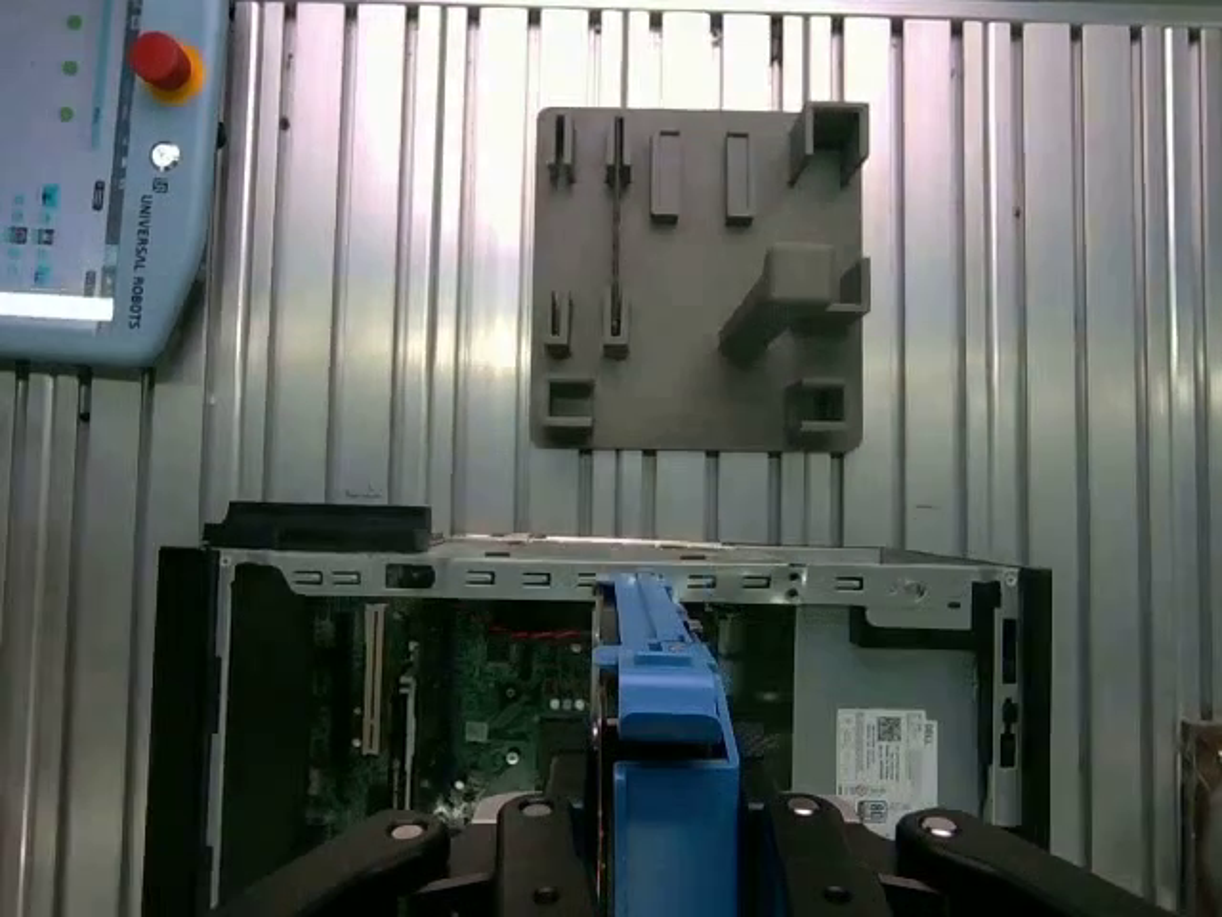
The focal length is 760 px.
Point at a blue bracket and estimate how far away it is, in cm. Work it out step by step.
Pixel: (676, 768)
Edges: (620, 750), (734, 741)
Span in pixels = sqrt((734 - 620)**2 + (750 - 741)**2) = 114 px
True span ~ 2.0 cm
Distance = focal length * true span / span in pixels = 760 * 2.0 / 114 = 13.3 cm
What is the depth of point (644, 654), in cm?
14.9
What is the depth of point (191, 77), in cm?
44.8
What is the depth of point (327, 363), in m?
0.48
